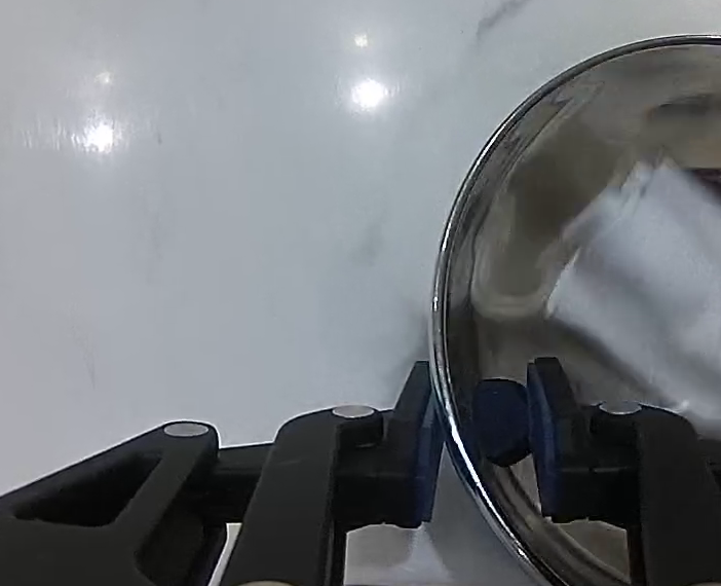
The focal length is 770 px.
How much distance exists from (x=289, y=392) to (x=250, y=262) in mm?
36

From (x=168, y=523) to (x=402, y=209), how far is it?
5.42 inches

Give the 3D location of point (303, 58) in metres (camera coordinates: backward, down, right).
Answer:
(-0.226, -0.070, -0.019)

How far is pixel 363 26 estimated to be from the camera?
0.753 feet

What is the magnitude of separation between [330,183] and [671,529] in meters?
0.154

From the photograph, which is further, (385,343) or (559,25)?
(559,25)

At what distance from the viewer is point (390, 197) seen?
208 millimetres

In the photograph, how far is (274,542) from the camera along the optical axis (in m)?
0.076

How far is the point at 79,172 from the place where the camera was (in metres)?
0.215

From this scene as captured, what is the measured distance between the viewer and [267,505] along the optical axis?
0.271 feet

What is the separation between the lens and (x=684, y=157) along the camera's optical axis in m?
0.151

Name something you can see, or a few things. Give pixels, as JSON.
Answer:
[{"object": "shiny steel bowl", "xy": [536, 212]}, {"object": "towel", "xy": [670, 284]}]

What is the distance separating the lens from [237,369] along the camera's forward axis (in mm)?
193

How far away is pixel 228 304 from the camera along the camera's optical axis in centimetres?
19.9

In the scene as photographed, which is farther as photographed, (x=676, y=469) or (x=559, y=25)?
(x=559, y=25)

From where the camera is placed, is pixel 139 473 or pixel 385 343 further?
pixel 385 343

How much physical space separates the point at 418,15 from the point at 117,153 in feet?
0.336

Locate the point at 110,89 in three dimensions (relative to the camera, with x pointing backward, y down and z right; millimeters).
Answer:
(-225, -60, -79)
